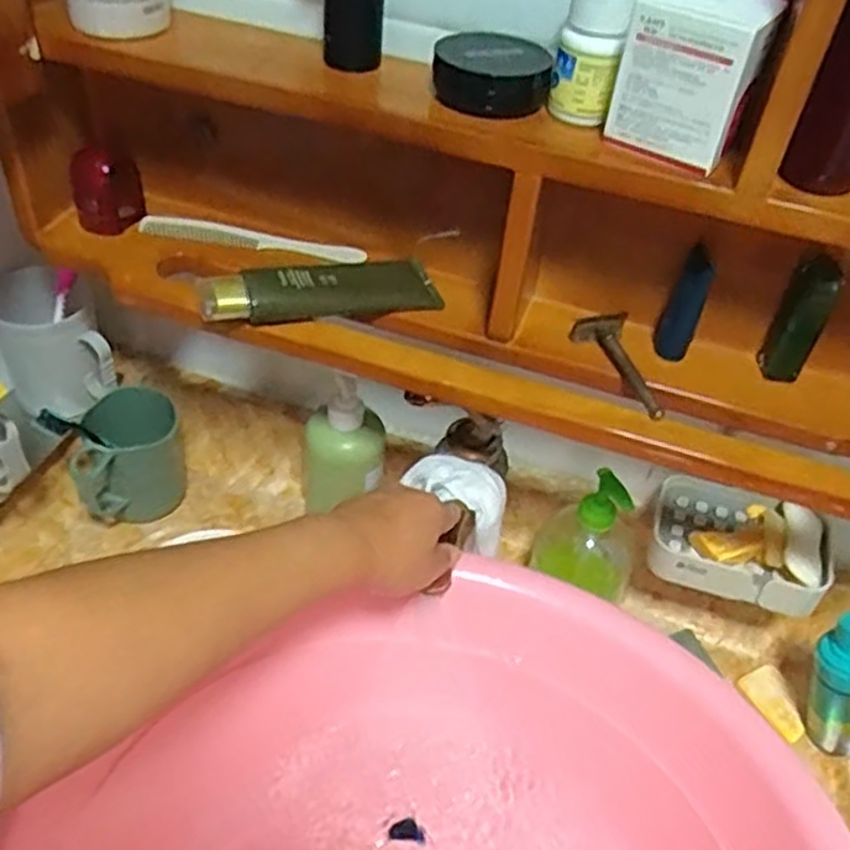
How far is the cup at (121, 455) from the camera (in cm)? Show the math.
Edges: (129, 385), (129, 523)
True size ~ 13.1 cm
Size in the image = 523 - 385 = 138 px
Focal length ~ 820 px
Depth = focal length * true size / size in the image = 820 * 13.1 / 138 = 77.8 cm
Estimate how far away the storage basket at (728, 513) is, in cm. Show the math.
Edges: (652, 524), (834, 575)
True size ~ 15.6 cm
Size in the image = sqrt((834 - 652)**2 + (575 - 524)**2) = 189 px
Depth = focal length * true size / size in the image = 820 * 15.6 / 189 = 67.7 cm
